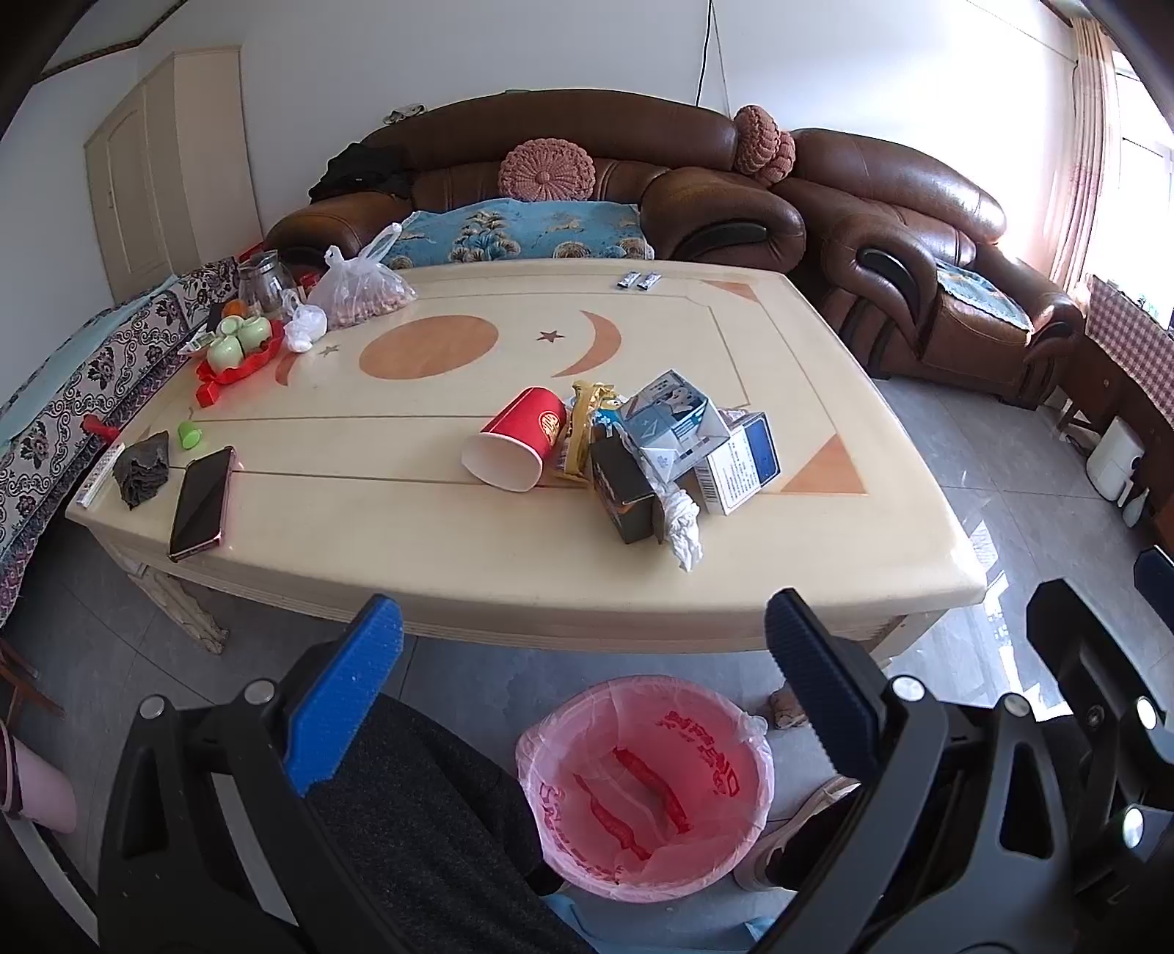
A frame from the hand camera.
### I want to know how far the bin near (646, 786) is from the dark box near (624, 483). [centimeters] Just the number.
53.6

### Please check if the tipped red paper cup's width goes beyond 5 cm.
Yes.

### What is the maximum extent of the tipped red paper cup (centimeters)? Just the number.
10.1

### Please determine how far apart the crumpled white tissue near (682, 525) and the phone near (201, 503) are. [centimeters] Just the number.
49.3

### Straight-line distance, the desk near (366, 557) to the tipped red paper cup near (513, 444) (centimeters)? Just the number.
15.9

